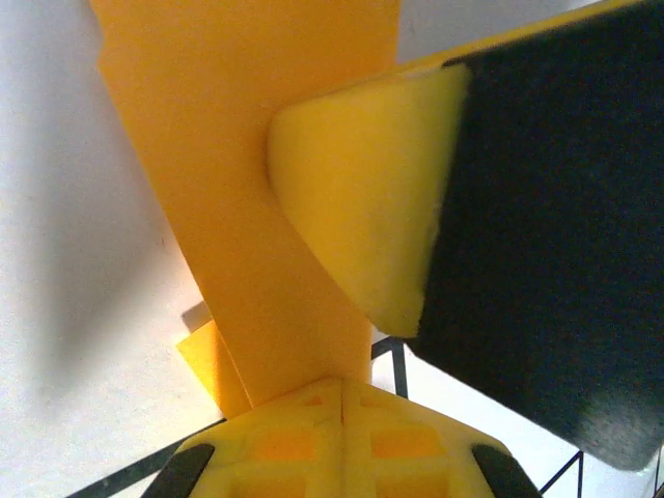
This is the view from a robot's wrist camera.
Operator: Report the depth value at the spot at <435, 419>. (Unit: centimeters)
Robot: approx. 7.2 centimeters
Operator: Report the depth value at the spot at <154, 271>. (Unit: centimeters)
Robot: approx. 6.8 centimeters
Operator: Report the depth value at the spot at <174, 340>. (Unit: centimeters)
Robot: approx. 7.2 centimeters
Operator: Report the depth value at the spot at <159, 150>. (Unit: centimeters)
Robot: approx. 6.1 centimeters
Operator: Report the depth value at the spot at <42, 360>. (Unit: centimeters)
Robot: approx. 6.1 centimeters
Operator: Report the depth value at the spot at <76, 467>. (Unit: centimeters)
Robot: approx. 6.6 centimeters
